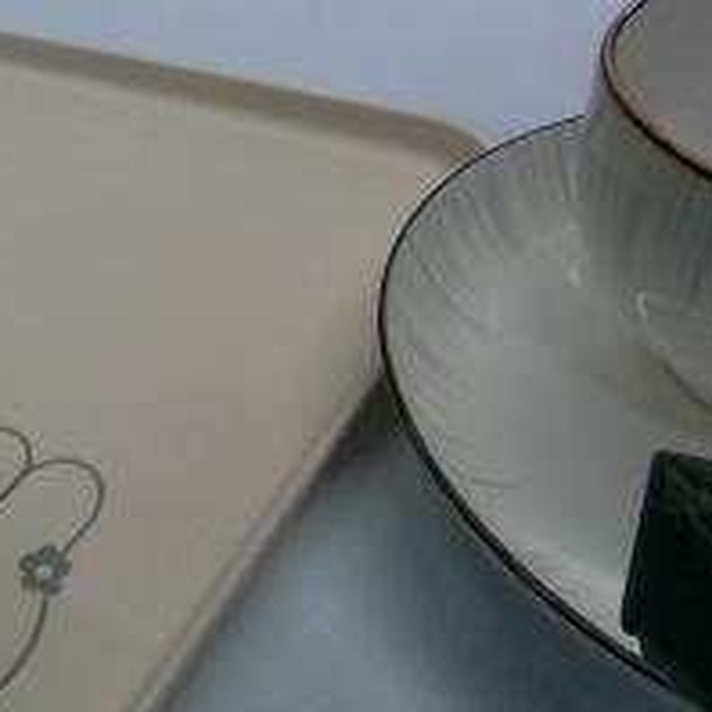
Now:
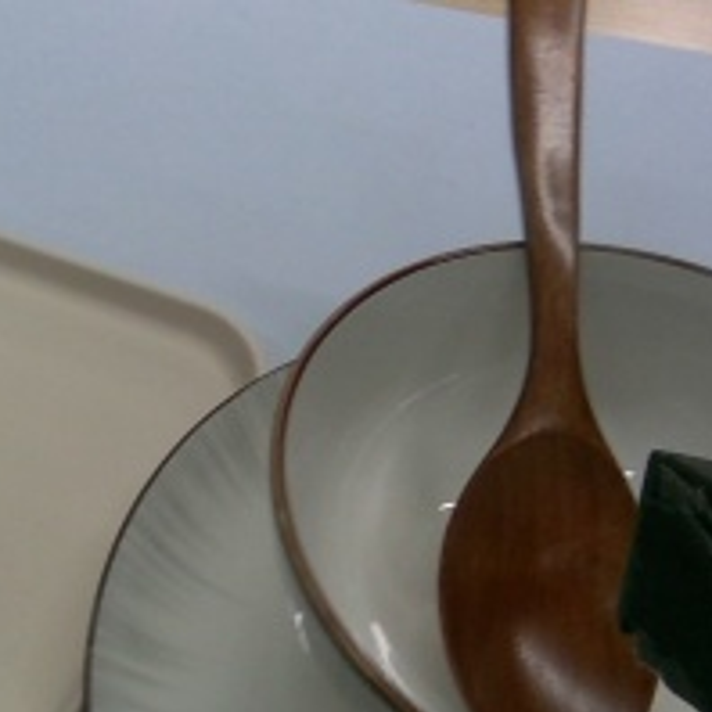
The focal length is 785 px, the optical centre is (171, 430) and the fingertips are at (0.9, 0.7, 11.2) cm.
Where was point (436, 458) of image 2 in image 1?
out of view
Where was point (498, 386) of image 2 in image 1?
out of view
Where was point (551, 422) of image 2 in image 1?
out of view
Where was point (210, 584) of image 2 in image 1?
[471, 321]
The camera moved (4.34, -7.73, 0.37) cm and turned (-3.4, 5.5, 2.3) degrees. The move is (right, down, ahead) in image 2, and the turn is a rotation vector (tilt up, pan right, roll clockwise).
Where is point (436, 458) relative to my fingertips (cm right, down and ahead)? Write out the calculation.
Match in image 1: out of view, so can't triangulate
Depth by eye ≈ 17.4 cm
Right of the camera = (x − centre x) × depth / focal length = (436 − 171) × 17.4 / 785 = 5.9 cm
Down from the camera = (y − centre y) × depth / focal length = (458 − 430) × 17.4 / 785 = 0.6 cm
Offset = (right, down, depth) − fingertips = (5.9, 0.6, 17.4) − (0.9, 0.7, 11.2) = (5.0, -0.1, 6.2) cm
Between the fingers? no
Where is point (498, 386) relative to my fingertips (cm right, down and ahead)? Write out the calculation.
Match in image 1: out of view, so can't triangulate
Depth by eye ≈ 17.0 cm
Right of the camera = (x − centre x) × depth / focal length = (498 − 171) × 17.0 / 785 = 7.1 cm
Down from the camera = (y − centre y) × depth / focal length = (386 − 430) × 17.0 / 785 = -1.0 cm
Offset = (right, down, depth) − fingertips = (7.1, -1.0, 17.0) − (0.9, 0.7, 11.2) = (6.2, -1.7, 5.8) cm
Between the fingers? no
